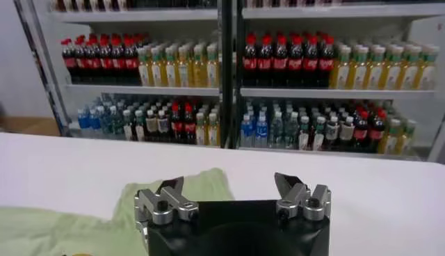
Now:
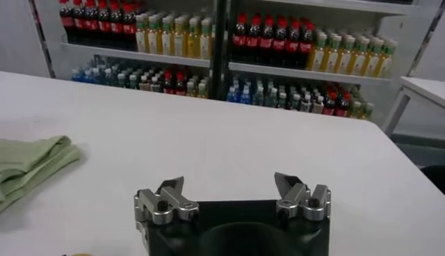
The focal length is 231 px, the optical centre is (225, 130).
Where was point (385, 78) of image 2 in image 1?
[428, 90]
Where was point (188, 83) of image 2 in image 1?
[198, 115]
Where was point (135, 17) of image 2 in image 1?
[138, 50]
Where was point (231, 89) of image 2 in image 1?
[246, 117]
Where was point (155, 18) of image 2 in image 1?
[158, 49]
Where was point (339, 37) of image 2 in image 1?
[365, 49]
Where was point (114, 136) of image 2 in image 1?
[80, 226]
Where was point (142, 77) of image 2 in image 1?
[148, 112]
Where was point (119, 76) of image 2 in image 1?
[124, 113]
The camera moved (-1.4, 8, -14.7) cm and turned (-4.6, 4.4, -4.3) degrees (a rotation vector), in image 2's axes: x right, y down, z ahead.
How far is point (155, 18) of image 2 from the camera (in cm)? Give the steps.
Match in image 1: (158, 49)
Lens distortion: small
Corrected for the turn = (158, 49) rotated by (4.6, -4.4, 4.3) degrees = (143, 19)
Parallax in x = 143 - 155 = -12 px
Pixels from centre = 143 - 225 = -82 px
Depth = (focal length * move right - pixels from centre * move ahead) / parallax = (231 * (-1.4) - (-82) * (-14.7)) / (-12) = (-323.4 - 1205.4) / (-12) = -1528.8 / (-12) = 127.4 cm
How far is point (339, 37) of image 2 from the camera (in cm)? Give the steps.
Match in image 1: (365, 49)
Lens distortion: small
Corrected for the turn = (365, 49) rotated by (4.6, -4.4, 4.3) degrees = (352, 42)
Parallax in x = 352 - 339 = 13 px
Pixels from centre = 352 - 225 = 127 px
Depth = (focal length * move right - pixels from centre * move ahead) / parallax = (231 * (-1.4) - 127 * (-14.7)) / 13 = (-323.4 - (-1866.9)) / 13 = 1543.5 / 13 = 118.7 cm
